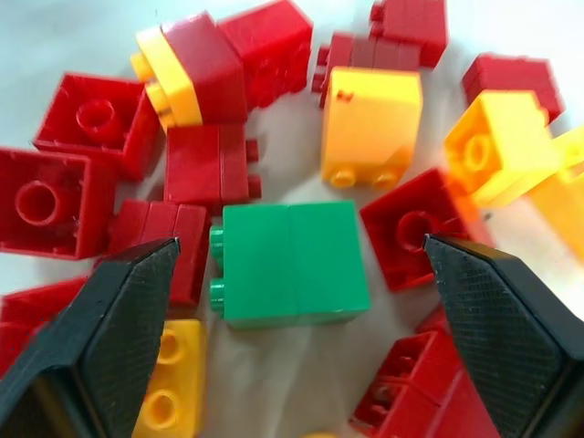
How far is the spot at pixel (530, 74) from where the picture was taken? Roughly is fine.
approx. 15 cm

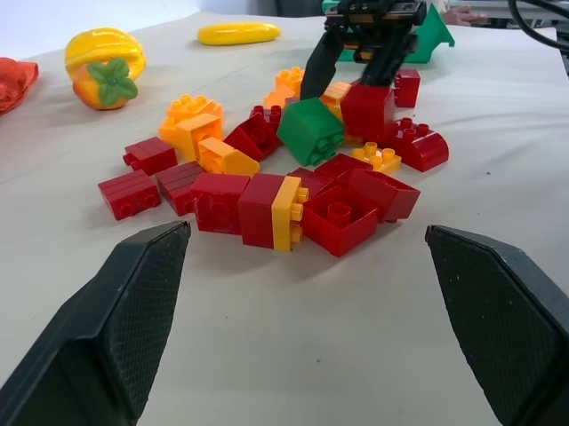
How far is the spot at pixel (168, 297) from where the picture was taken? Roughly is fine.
approx. 8 cm

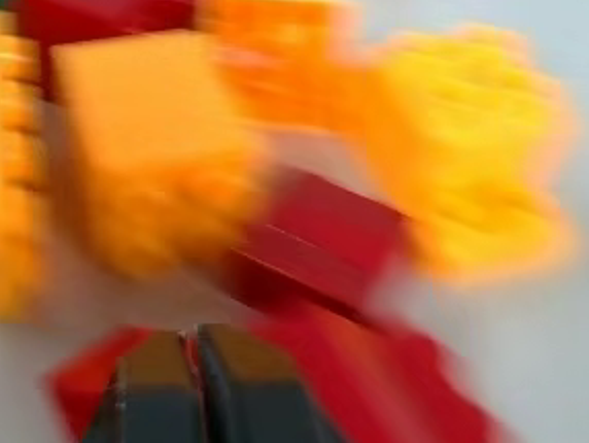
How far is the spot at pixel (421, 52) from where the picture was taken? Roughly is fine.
approx. 18 cm

